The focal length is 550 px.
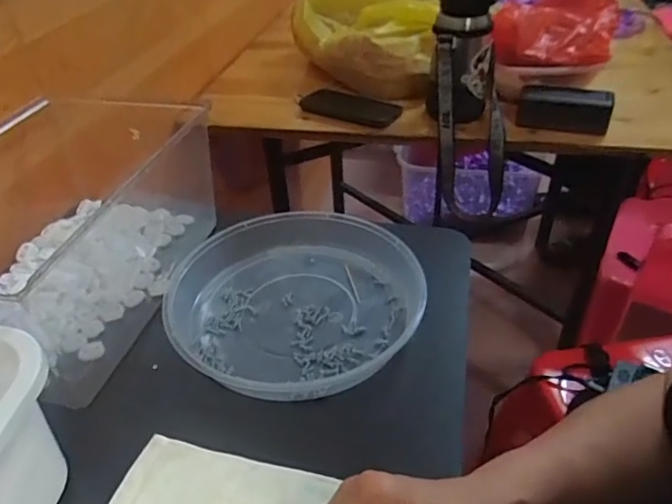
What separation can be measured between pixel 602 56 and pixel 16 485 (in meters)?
0.90

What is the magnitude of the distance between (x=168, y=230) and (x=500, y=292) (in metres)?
1.12

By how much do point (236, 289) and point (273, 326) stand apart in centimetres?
6.4

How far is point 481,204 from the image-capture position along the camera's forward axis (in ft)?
6.34

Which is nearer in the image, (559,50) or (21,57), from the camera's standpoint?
(21,57)

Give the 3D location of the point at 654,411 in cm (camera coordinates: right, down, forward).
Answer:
(22.2, 11.1, 38.1)

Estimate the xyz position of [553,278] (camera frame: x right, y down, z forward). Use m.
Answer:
(0.671, 0.080, 1.685)

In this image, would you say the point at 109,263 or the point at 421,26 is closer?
the point at 109,263

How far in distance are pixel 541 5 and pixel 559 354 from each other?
0.58m

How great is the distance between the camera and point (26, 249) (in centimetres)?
58.5

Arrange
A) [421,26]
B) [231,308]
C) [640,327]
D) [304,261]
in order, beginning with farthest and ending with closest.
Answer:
[640,327] > [421,26] > [304,261] > [231,308]

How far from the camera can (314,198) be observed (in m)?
1.82

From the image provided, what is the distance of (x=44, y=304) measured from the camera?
53.4 cm

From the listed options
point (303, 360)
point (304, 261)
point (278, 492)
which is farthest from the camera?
point (304, 261)

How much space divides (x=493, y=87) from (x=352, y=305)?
0.52 meters

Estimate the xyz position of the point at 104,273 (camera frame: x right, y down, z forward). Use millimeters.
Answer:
(-241, 22, 568)

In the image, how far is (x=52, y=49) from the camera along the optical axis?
0.64 metres

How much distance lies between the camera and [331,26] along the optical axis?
1037 millimetres

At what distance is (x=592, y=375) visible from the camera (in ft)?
2.55

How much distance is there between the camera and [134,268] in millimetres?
580

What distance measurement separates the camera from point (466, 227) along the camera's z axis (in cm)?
180.5

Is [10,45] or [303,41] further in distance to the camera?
[303,41]

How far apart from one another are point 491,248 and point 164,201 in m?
1.39
